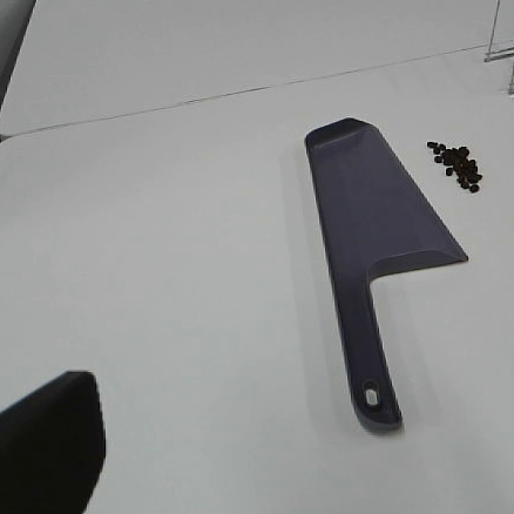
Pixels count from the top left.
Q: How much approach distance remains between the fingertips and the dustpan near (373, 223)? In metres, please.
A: 0.402 metres or so.
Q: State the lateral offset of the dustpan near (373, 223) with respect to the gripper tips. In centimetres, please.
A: Just about 4.6 centimetres right.
